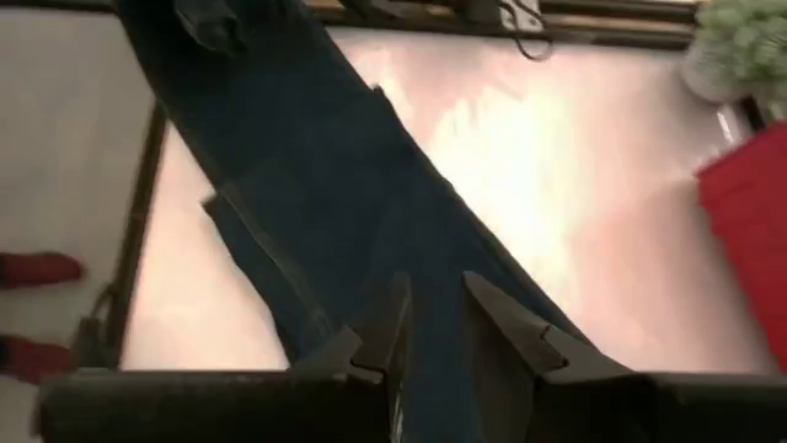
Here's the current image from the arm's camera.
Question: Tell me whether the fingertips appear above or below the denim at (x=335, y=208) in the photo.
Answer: In the photo, the fingertips are below the denim at (x=335, y=208).

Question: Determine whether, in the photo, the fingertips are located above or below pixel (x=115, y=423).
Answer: The fingertips appear above pixel (x=115, y=423) in the photo.

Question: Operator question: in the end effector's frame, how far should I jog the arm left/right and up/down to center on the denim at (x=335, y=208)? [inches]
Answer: Move 2.9 inches to the left and 2.8 inches down.

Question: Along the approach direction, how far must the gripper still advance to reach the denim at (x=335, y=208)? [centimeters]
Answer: 28.2 centimeters in the pointing direction.

